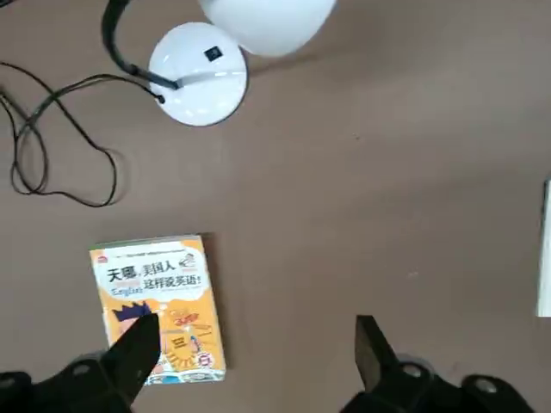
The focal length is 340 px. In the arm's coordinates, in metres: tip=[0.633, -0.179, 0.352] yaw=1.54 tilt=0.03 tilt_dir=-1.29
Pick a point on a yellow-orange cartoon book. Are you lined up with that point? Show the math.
Yellow-orange cartoon book: pixel (157, 275)
Where the gripper would land: (282, 212)
Offset right in the image ≈ -0.189 m
Offset up in the image ≈ -0.094 m
Image right, in the arm's axes = (cos(yaw), sin(yaw)) = (cos(1.54), sin(1.54)) = (0.031, 1.000)
Image up, in the arm's axes = (-sin(yaw), cos(yaw)) = (-1.000, 0.031)
Move = offset right × image right + offset up × image up = -0.189 × (0.031, 1.000) + (-0.094) × (-1.000, 0.031) = (0.088, -0.192) m
Target = tip + move = (0.633, -0.179) + (0.088, -0.192) = (0.721, -0.371) m
Distance to move = √(0.088² + (-0.192)²) = 0.211 m
Lined up (within 0.02 m)? 0.211 ≥ 0.02, so no
